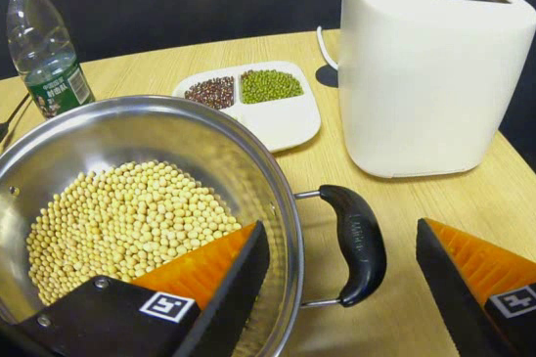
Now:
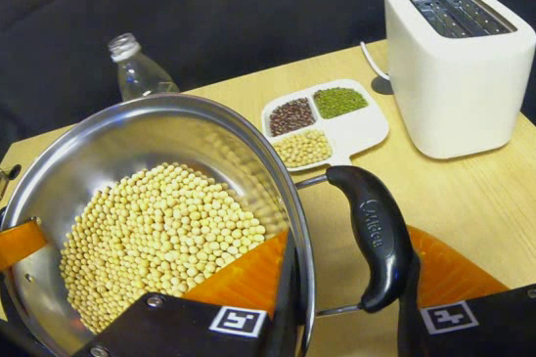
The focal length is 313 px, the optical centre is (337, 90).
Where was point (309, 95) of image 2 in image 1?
[237, 74]
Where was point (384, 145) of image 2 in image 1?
[312, 147]
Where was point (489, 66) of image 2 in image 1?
[466, 40]
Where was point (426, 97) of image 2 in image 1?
[367, 80]
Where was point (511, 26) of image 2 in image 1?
[502, 0]
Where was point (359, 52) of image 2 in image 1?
[313, 37]
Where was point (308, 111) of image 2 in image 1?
[229, 93]
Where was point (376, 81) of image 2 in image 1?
[322, 70]
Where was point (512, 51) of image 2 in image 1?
[502, 29]
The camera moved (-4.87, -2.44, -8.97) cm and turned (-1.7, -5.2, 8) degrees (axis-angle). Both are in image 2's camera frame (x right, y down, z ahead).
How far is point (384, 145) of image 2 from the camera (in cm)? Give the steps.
Same point in image 1: (312, 147)
Lens distortion: too large to triangulate
Estimated depth ≈ 37.0 cm
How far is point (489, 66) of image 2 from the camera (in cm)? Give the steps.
Same point in image 1: (466, 40)
Lens distortion: too large to triangulate
Estimated depth ≈ 24.7 cm
